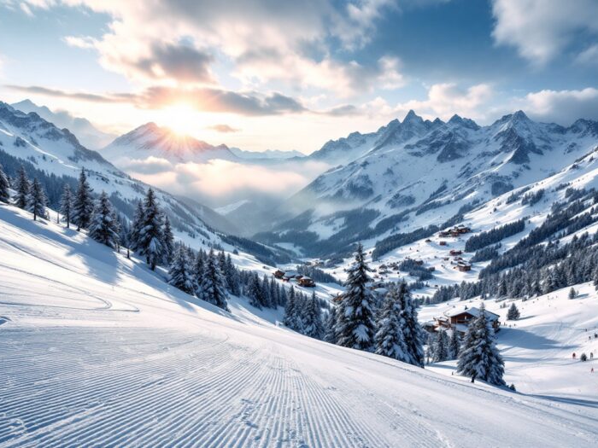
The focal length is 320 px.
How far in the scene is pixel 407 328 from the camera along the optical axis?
36.0 m

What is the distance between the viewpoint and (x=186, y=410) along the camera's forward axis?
5.83 metres

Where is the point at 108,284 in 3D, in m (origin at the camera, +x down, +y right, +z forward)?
(4.93, -15.39, 25.65)

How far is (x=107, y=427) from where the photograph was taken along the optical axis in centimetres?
465

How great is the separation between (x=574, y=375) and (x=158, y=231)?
200ft

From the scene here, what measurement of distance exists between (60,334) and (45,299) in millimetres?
4528

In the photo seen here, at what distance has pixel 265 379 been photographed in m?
9.11

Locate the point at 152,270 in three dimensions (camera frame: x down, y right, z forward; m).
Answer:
(7.69, -24.27, 52.60)

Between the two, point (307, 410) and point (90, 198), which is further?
point (90, 198)

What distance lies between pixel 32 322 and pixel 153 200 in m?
46.0

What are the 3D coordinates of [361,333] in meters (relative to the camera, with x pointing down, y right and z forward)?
(11.53, 6.59, 33.76)

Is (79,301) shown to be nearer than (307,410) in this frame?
No

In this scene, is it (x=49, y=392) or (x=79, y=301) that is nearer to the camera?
(x=49, y=392)

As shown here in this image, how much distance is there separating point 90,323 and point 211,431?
7483 millimetres

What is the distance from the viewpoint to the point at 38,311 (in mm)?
10004

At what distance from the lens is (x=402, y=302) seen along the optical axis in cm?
3568

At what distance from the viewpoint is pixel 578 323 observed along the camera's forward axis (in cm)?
6113

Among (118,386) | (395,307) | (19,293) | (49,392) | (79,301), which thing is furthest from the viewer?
(395,307)

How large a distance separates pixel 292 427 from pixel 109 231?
57853 mm

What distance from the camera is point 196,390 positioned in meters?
7.00

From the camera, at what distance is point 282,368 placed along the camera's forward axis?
11.2 m

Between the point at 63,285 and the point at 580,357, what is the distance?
6548 cm

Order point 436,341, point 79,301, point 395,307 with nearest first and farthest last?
point 79,301 → point 395,307 → point 436,341
